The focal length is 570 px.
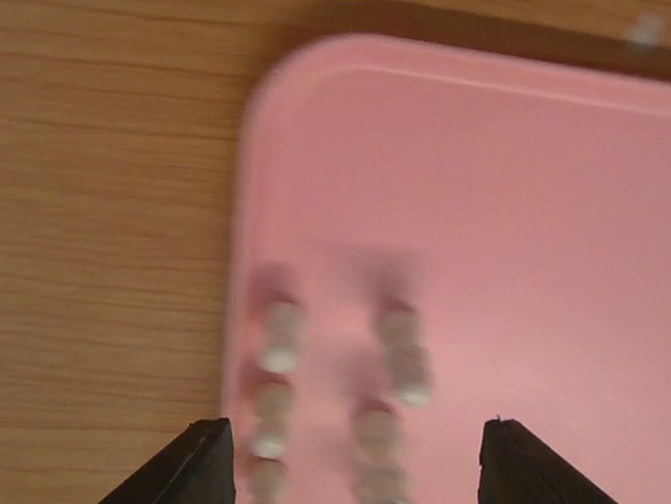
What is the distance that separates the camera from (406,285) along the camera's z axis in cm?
19.5

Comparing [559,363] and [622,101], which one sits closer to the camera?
[622,101]

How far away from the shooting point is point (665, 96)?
171 mm

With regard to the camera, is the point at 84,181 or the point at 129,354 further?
the point at 129,354

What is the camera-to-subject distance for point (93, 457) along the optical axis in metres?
0.22

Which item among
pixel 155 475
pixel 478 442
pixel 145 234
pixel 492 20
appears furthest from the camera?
pixel 478 442

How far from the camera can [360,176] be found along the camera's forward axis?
0.595 ft

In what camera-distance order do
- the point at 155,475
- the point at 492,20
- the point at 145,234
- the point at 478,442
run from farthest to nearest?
1. the point at 478,442
2. the point at 145,234
3. the point at 492,20
4. the point at 155,475

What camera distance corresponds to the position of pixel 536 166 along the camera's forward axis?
0.18 metres

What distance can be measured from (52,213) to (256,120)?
3.01 inches

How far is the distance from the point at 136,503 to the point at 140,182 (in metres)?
0.13

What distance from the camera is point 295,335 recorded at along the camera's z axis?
19.9cm

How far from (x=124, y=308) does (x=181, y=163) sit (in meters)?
0.06

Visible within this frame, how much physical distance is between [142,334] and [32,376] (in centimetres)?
4.4

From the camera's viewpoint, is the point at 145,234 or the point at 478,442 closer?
the point at 145,234

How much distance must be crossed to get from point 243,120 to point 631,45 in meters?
0.12

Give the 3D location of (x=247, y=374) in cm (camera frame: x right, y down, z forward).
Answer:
(-3.1, 4.4, 20.2)

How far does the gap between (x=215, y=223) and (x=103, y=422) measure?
9.1cm

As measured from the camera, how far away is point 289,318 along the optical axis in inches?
7.73

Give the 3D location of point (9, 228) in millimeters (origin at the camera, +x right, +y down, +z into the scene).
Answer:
(-107, -8, 187)

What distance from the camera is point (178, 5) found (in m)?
0.17

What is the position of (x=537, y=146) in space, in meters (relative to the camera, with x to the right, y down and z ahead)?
(0.065, -0.034, 0.179)

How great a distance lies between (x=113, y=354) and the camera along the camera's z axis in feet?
0.67
